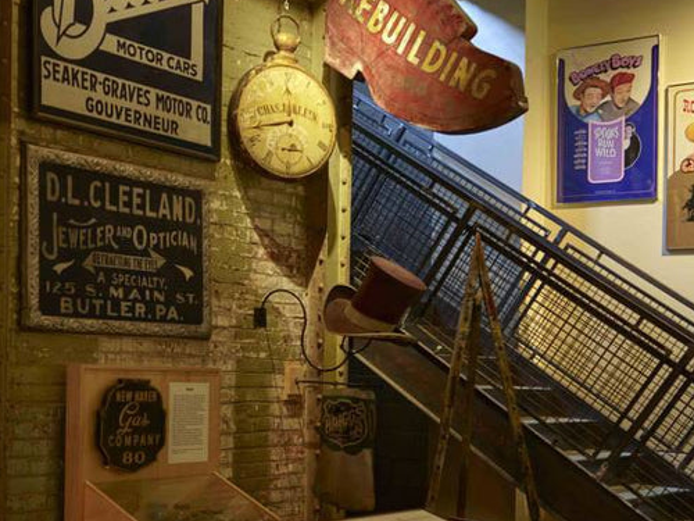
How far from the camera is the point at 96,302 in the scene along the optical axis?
18.2ft

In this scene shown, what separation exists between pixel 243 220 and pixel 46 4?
178 centimetres

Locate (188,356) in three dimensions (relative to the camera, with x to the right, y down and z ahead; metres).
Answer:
(-0.88, 0.53, 6.11)

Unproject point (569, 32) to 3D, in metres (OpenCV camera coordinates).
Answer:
(1.72, -1.78, 9.18)

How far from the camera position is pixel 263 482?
659 cm

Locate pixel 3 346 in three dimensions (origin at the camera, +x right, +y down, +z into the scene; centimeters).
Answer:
(-160, 40, 504)

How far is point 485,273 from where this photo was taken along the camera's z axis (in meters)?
6.62

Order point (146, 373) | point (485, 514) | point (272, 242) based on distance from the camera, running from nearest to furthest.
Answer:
point (146, 373)
point (272, 242)
point (485, 514)

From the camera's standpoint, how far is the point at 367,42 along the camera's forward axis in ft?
22.1

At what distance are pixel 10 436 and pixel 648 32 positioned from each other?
587 centimetres

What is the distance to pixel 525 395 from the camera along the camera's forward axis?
7.85 m

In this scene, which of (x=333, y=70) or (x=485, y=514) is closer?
(x=333, y=70)

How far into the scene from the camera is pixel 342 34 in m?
6.81

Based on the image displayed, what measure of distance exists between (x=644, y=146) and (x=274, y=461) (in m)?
3.90

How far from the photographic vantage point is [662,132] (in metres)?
8.67

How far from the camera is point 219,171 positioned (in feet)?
20.9

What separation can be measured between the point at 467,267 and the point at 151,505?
408 centimetres

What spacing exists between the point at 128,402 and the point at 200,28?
7.08 feet

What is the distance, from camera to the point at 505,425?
283 inches

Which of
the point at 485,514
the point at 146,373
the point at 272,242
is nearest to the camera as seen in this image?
the point at 146,373

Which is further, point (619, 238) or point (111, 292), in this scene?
point (619, 238)

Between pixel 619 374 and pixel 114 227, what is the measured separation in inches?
161

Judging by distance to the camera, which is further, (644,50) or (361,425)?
(644,50)
